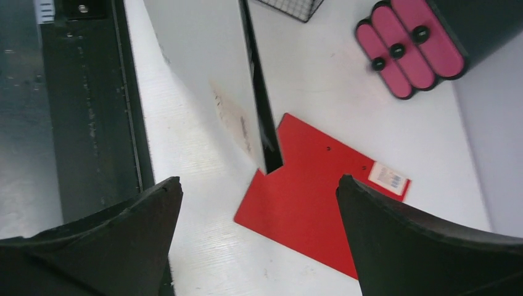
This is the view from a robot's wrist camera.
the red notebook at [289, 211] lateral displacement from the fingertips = 5 cm right
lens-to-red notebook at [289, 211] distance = 51 cm
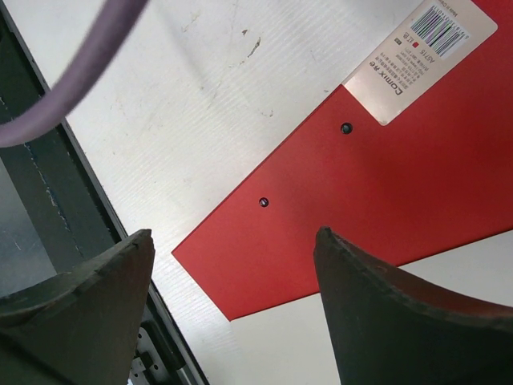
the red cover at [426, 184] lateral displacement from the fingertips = 13 cm right
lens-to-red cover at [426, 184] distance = 23 cm
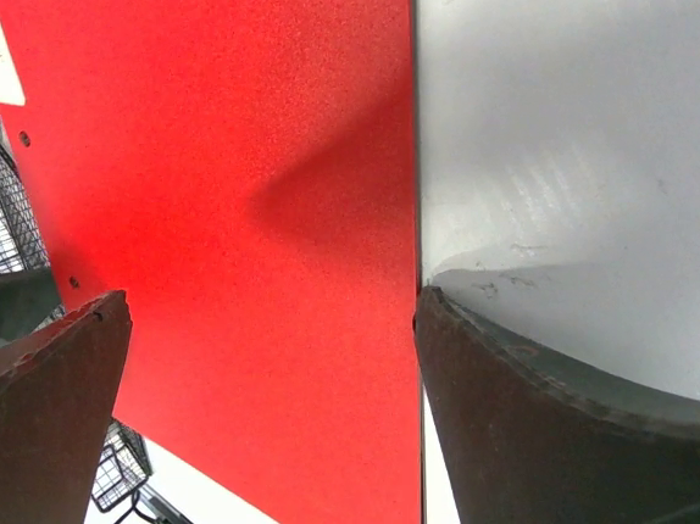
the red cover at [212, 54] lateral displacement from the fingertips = 2 cm left
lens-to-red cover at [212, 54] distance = 16 cm
